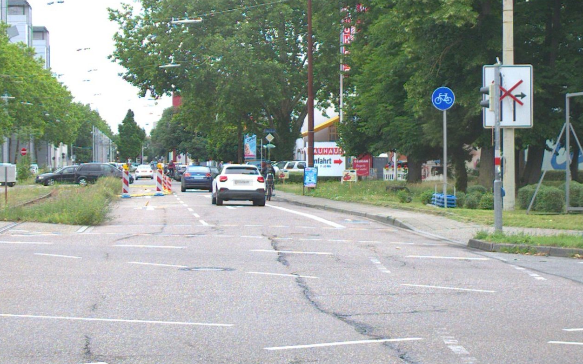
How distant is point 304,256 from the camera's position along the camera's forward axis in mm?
26765

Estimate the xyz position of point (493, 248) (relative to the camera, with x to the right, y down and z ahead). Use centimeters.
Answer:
(371, 122, 2933)

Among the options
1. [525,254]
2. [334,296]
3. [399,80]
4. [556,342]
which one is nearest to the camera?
[556,342]

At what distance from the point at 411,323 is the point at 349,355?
2.71 meters

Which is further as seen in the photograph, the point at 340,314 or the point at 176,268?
the point at 176,268

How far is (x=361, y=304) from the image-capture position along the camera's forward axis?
17.5m

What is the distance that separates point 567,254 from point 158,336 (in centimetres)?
1420

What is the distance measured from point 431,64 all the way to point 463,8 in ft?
19.1

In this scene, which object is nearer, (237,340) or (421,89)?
(237,340)

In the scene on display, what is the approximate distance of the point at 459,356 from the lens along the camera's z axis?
12.6 m

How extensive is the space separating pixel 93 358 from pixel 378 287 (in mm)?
7882

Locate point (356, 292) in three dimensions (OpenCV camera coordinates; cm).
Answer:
(77, 131, 1910)

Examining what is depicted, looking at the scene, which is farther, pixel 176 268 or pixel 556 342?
pixel 176 268

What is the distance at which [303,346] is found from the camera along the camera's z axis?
13.4 metres

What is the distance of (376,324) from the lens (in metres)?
15.2

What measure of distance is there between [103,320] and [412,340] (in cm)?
338

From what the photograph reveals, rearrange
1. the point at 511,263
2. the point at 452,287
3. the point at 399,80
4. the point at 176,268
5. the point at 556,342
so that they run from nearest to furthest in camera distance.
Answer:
the point at 556,342 < the point at 452,287 < the point at 176,268 < the point at 511,263 < the point at 399,80

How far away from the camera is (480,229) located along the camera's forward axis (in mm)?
35760

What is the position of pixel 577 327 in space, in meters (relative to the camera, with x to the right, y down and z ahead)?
(2.68, 1.36, 14.99)

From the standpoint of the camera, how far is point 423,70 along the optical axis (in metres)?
69.5

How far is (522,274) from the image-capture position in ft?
73.7

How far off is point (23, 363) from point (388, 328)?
3.95 meters

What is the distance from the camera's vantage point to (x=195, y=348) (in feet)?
43.2
